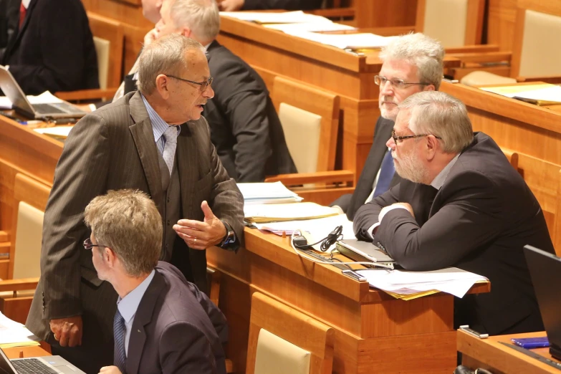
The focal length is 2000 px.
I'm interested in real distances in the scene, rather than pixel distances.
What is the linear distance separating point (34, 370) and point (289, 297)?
3.77 ft

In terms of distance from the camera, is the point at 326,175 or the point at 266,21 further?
the point at 266,21

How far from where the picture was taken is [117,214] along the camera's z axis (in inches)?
210

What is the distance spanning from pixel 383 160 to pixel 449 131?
171 centimetres

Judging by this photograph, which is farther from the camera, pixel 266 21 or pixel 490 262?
pixel 266 21

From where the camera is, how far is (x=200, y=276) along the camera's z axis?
6.65m

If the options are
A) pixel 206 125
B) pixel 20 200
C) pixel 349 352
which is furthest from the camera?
pixel 20 200

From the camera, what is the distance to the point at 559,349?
183 inches

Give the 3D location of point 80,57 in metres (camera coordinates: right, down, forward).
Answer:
(-1.28, -0.83, 12.80)

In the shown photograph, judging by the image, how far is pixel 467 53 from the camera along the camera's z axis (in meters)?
12.0

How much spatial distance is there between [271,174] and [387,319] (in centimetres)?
394

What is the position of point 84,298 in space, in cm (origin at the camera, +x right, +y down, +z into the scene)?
(-62, 35, 627)

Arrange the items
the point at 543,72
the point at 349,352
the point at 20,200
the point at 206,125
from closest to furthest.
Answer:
the point at 349,352, the point at 206,125, the point at 20,200, the point at 543,72

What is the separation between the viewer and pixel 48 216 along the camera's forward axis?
620cm

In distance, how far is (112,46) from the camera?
13.1m

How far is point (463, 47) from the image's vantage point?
1206 cm

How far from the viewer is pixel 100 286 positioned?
625 centimetres

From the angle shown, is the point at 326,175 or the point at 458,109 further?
the point at 326,175

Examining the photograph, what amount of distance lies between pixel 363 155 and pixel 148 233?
162 inches

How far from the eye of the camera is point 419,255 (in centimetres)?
584

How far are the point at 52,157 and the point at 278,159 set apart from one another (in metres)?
1.54

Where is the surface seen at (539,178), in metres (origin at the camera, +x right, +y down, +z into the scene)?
(0.99, -0.03, 7.61)

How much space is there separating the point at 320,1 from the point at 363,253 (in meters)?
7.91
